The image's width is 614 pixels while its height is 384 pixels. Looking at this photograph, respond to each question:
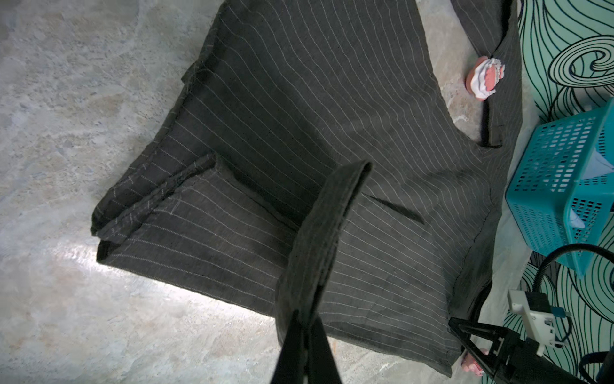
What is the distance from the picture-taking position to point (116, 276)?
6.81 inches

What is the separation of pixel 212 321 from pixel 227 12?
0.264 meters

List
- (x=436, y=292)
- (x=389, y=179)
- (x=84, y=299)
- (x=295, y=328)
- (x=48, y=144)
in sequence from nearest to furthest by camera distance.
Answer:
(x=295, y=328) → (x=48, y=144) → (x=84, y=299) → (x=389, y=179) → (x=436, y=292)

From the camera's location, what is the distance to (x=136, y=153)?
0.167m

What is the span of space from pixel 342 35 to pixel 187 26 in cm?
15.1

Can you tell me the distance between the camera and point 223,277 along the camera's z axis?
0.658 feet

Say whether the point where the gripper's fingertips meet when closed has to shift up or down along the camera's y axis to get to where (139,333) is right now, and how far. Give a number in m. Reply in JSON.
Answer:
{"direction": "down", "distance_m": 0.060}

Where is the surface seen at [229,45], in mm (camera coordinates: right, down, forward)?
(-61, -119, 181)

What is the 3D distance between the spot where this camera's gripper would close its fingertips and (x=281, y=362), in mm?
30

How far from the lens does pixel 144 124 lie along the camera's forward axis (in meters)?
0.166

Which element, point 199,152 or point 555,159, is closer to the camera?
point 199,152

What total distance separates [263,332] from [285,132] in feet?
0.687

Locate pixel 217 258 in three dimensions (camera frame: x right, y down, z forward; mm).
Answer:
(-77, 52, 196)

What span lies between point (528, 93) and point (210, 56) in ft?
2.167

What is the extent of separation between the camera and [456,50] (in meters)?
0.331

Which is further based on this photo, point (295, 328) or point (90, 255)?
point (90, 255)

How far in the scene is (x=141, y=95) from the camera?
0.162 m

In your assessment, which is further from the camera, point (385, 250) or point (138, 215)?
point (385, 250)

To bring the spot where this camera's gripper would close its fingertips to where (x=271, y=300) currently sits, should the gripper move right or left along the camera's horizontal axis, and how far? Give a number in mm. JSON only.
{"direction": "left", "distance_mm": 32}

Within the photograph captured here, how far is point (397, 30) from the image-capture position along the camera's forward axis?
0.864 feet

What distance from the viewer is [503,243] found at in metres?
0.545

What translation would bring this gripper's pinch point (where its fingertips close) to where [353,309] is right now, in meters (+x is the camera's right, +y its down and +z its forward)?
(0.071, 0.094, 0.202)

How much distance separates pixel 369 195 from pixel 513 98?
385 mm

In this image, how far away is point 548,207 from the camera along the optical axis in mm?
424

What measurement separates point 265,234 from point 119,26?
0.185m

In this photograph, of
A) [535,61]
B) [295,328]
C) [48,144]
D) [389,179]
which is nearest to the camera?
[295,328]

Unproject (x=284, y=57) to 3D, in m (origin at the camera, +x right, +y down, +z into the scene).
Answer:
(-0.017, -0.124, 0.204)
